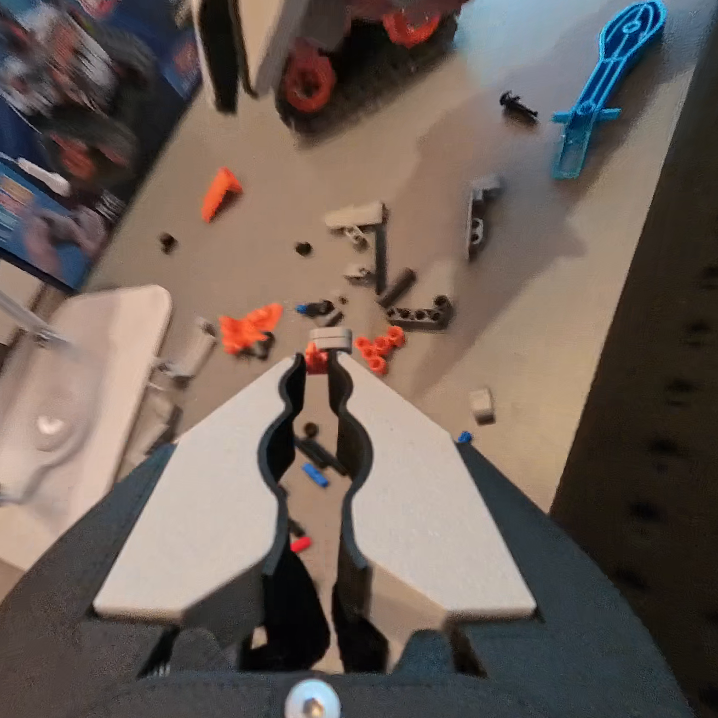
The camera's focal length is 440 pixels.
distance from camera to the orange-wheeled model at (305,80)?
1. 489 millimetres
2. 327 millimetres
2. 327 millimetres

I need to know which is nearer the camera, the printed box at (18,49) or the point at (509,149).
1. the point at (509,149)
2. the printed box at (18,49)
1. the point at (509,149)

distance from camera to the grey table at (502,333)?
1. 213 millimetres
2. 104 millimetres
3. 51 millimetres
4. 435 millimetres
1. 213 millimetres

